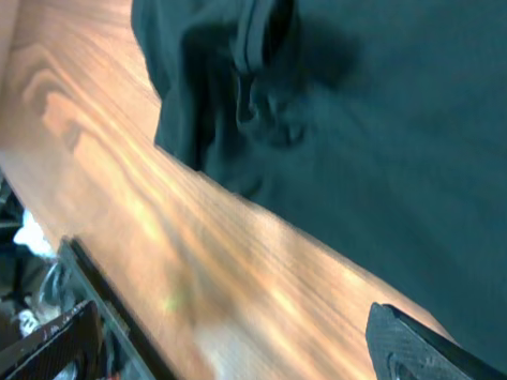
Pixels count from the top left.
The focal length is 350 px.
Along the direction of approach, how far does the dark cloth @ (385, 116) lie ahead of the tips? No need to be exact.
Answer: The axial distance from the jaws to the dark cloth @ (385, 116) is 13 centimeters.
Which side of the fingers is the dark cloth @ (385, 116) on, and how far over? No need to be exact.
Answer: Lining my fingers up with the dark cloth @ (385, 116) takes a sideways move of 8 centimeters right.
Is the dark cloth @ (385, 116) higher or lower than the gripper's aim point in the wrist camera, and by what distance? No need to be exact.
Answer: To line the gripper up with the dark cloth @ (385, 116) in its own frame, it must move 3 centimeters up.
